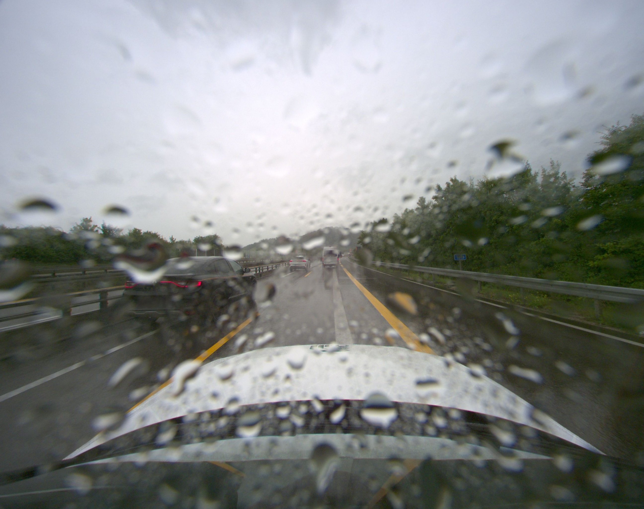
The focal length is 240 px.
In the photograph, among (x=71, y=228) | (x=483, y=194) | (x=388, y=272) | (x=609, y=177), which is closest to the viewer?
(x=609, y=177)

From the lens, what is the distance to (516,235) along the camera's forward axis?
1259 centimetres

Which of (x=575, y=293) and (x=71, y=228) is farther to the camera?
(x=71, y=228)

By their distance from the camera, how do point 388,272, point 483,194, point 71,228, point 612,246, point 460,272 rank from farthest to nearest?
point 71,228, point 388,272, point 460,272, point 483,194, point 612,246

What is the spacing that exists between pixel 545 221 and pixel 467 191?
19.2 feet

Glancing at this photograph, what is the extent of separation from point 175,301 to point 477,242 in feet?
53.7

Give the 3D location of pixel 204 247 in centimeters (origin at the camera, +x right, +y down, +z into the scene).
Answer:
(-3443, -152, 6824)

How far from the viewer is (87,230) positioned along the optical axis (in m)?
39.3

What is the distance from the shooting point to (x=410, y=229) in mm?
26411

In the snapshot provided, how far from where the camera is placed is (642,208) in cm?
731

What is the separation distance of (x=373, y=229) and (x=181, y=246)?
1906 inches

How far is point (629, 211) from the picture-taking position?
7.55 metres

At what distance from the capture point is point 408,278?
15812 mm

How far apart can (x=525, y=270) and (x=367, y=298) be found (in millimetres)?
8521

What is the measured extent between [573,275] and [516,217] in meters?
4.09

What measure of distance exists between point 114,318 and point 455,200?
58.5 feet

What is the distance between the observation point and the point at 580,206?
8.82 m

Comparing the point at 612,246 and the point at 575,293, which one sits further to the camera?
the point at 612,246

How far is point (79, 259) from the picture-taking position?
35772 mm

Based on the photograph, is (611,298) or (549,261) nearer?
(611,298)

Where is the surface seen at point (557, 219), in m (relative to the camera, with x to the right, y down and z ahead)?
(9.87, -1.41, 10.28)

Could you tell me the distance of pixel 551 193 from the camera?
1113 cm

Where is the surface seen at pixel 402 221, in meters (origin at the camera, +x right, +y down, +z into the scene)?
(10.13, -4.11, 32.05)
